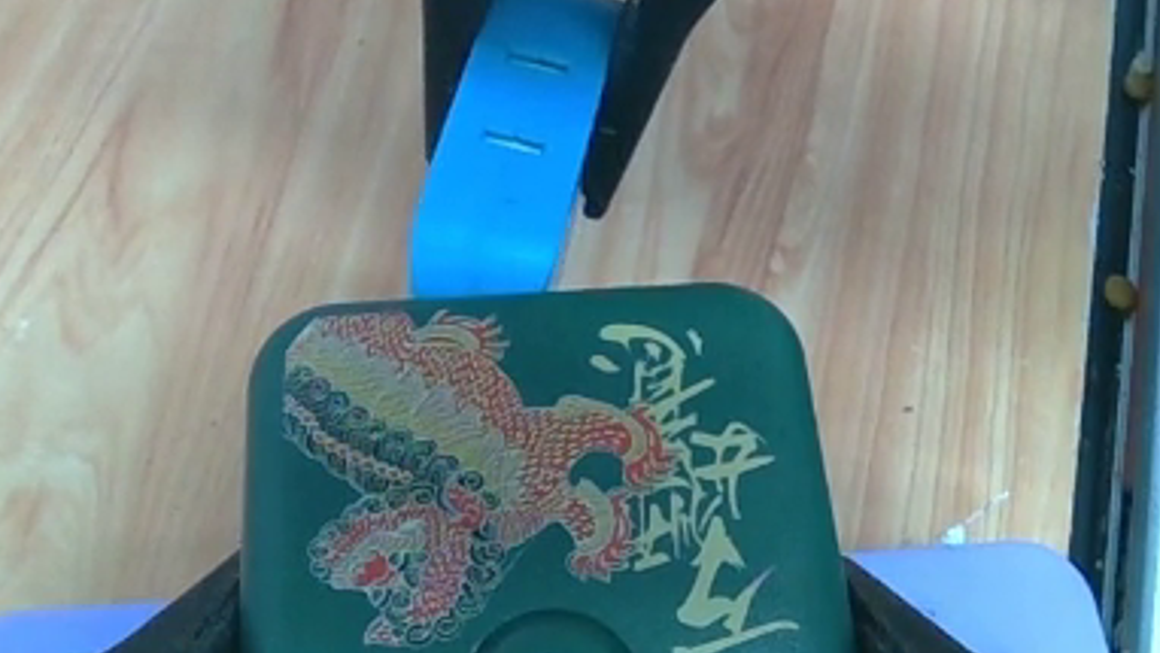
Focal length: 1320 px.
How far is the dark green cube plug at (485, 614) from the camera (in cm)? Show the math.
True span: about 5.4 cm
Opposite edges: (244, 629), (844, 594)
Apparent span = sqrt((844 - 244)^2 + (629 - 594)^2) = 601 px
Depth = focal length * true span / apparent span = 1320 * 5.4 / 601 = 11.9 cm
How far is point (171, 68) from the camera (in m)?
0.26
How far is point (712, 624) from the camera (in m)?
0.12
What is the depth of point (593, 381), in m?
0.13
